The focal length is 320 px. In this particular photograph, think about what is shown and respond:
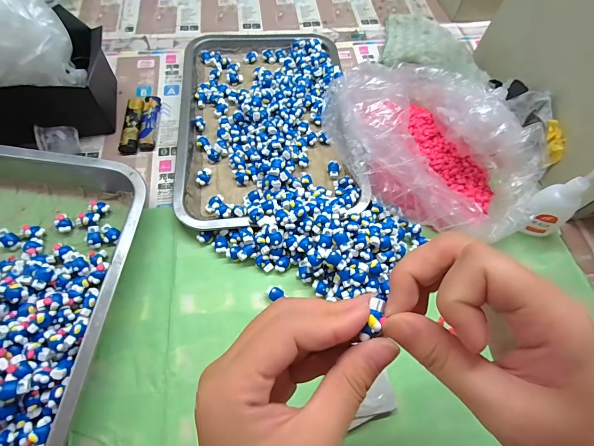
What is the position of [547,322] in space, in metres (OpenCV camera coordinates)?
(0.092, 0.037, 0.118)

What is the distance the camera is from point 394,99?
32.1 centimetres

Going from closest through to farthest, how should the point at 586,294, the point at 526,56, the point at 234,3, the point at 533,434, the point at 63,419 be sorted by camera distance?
the point at 533,434 < the point at 63,419 < the point at 586,294 < the point at 526,56 < the point at 234,3

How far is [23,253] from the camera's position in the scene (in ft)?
1.012

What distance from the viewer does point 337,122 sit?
389 millimetres

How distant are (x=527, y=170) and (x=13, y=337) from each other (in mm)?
490

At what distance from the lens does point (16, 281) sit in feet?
0.936

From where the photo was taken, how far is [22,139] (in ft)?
1.212

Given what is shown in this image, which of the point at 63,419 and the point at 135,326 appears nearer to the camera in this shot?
the point at 63,419

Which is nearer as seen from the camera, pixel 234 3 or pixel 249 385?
pixel 249 385

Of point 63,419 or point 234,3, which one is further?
point 234,3

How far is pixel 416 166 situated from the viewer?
1.063 ft

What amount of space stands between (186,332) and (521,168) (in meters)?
0.369

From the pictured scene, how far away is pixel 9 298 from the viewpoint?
0.905ft

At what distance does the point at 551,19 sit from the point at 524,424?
468 mm

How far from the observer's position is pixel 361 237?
1.016 ft

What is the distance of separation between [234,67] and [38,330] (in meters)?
0.377

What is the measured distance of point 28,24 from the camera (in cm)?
28.7

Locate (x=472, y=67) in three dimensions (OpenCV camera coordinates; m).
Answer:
(0.246, -0.217, 0.453)

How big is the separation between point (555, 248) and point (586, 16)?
253 millimetres

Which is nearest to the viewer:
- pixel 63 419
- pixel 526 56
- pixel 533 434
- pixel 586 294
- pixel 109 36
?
pixel 533 434

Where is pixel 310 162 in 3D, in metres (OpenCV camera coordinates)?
(0.016, -0.072, 0.388)

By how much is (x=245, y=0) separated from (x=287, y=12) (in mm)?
77
